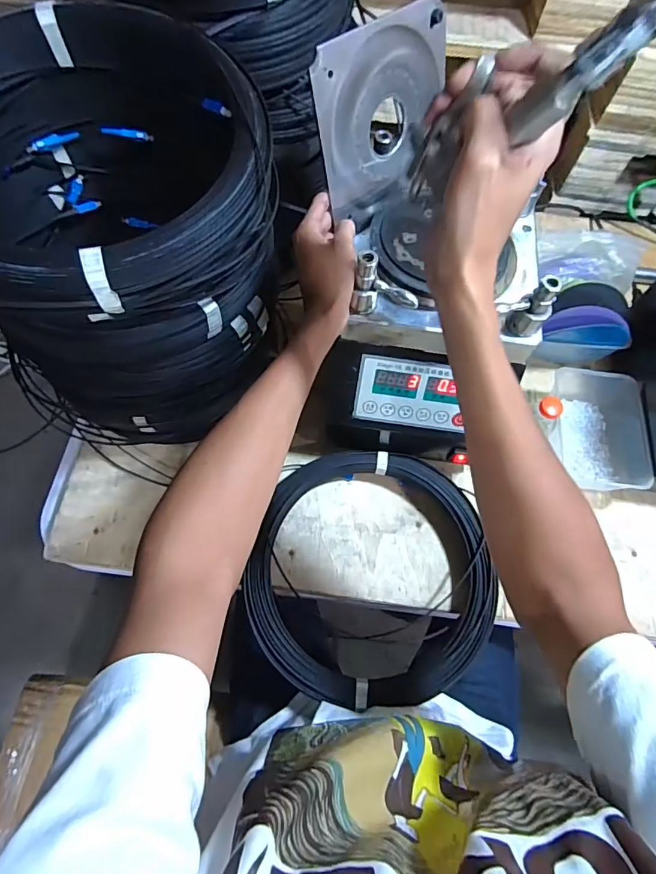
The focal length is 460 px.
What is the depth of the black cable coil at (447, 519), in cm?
57.9
